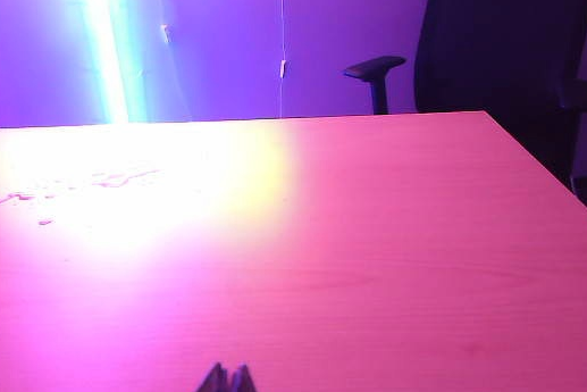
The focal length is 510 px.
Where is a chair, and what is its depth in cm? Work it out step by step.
Pixel: (512, 28)
Edges: (418, 45), (581, 50)
Apparent size = sqrt((581 - 418)**2 + (50 - 45)**2) = 163 px
True size ~ 45.2 cm
Distance from the camera = focal length * true size / apparent size = 510 * 45.2 / 163 = 141.4 cm
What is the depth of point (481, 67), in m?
1.48
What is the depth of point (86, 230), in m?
0.47
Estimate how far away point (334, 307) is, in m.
0.36
